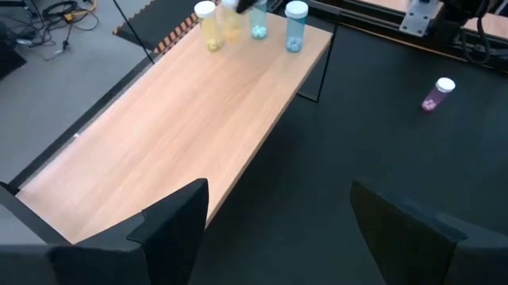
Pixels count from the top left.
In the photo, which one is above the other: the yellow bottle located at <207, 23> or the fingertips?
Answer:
The yellow bottle located at <207, 23> appears above the fingertips in the photo.
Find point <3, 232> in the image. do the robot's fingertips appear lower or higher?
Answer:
The robot's fingertips are higher in the image.
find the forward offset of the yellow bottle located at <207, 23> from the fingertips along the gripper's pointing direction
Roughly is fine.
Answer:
Estimated 11 inches.
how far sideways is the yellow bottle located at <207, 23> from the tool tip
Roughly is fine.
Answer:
Estimate: 3 inches to the left.
